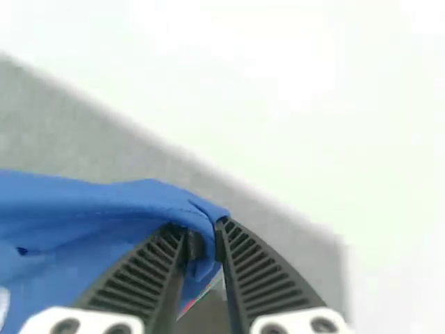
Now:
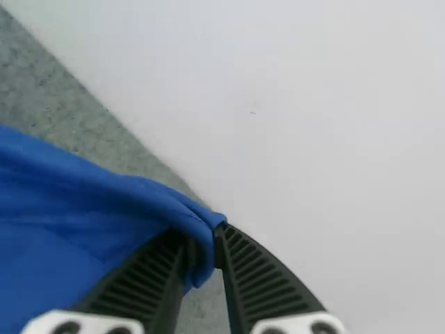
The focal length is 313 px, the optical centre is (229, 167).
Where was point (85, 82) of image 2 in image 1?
[117, 125]
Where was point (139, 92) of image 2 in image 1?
[149, 121]
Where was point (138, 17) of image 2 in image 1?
[137, 79]
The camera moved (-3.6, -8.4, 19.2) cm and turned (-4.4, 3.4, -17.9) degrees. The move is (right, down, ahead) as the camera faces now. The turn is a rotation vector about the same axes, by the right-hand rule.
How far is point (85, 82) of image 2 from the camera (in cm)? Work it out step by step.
Match in image 1: (117, 125)
Lens distortion: small
Corrected for the turn = (117, 125) rotated by (4.4, -3.4, 17.9) degrees = (117, 63)
Shift in x = 117 - 85 = 32 px
Pixels from centre = 117 - 229 = -112 px
Depth = (focal length * move right - pixels from centre * move ahead) / shift = (313 * (-3.6) - (-112) * 19.2) / 32 = (-1126.8 - (-2150.4)) / 32 = 1023.6 / 32 = 32.0 cm
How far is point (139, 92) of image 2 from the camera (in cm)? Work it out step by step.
Match in image 1: (149, 121)
Lens distortion: small
Corrected for the turn = (149, 121) rotated by (4.4, -3.4, 17.9) degrees = (150, 69)
Shift in y = 69 - 92 = -23 px
Pixels from centre = 69 - 167 = -98 px
Depth = (focal length * move down - pixels from centre * move ahead) / shift = (313 * (-8.4) - (-98) * 19.2) / (-23) = (-2629.2 - (-1881.6)) / (-23) = -747.6 / (-23) = 32.5 cm
